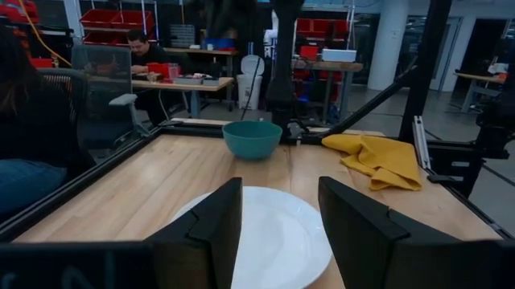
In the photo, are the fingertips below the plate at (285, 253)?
no
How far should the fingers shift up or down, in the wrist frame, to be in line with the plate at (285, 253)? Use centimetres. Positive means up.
-20.4
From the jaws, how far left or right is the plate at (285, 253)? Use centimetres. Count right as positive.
+2.4
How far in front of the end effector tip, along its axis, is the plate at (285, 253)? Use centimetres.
19.0
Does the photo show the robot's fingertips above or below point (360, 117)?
below
